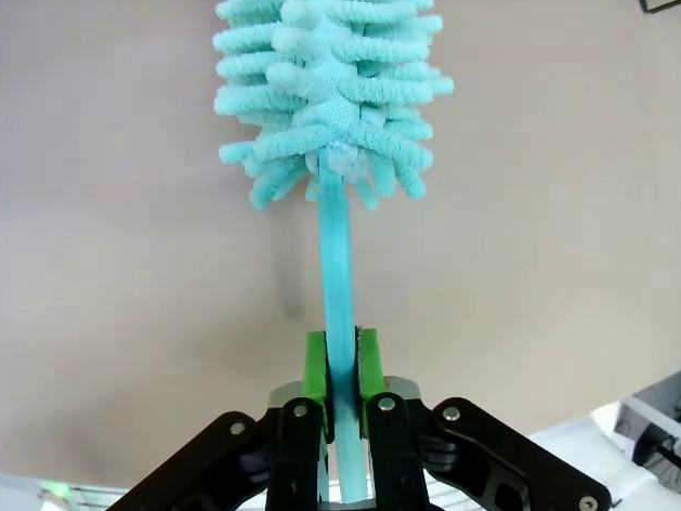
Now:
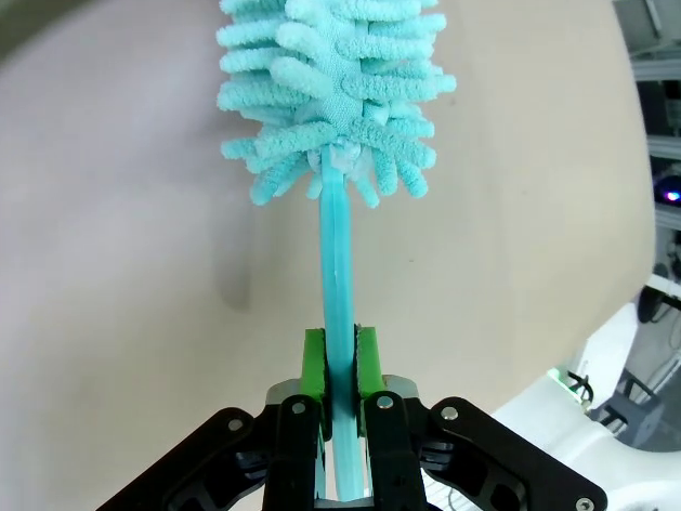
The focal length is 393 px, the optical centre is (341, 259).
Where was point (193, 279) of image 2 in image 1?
[475, 158]
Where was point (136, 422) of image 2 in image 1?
hidden
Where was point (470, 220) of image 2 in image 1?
[638, 226]
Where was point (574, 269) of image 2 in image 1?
[675, 309]
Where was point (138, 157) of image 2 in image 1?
[475, 49]
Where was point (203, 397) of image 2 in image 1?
[423, 271]
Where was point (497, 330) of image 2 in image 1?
[625, 330]
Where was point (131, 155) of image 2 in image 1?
[471, 45]
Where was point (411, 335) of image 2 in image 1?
[583, 297]
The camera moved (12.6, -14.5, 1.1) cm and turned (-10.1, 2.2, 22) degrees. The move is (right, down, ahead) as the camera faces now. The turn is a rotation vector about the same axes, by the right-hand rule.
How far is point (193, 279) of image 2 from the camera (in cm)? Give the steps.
In image 1: (475, 158)
Lens distortion: too large to triangulate
Depth by eye: about 21.6 cm
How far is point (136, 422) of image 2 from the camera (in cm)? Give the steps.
In image 1: hidden, so can't triangulate
Depth by eye: about 22.8 cm
